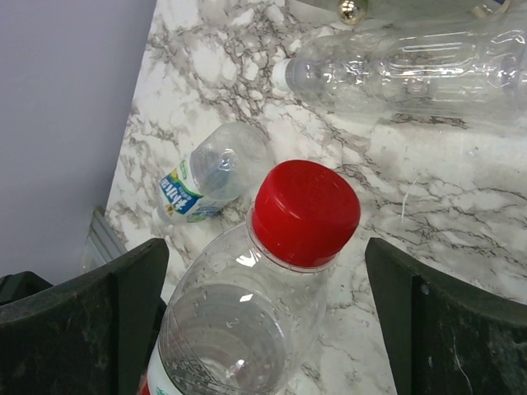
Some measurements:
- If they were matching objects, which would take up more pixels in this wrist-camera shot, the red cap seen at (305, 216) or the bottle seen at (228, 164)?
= the red cap
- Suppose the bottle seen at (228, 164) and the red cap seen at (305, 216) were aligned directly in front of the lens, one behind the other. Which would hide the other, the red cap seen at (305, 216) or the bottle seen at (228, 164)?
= the red cap
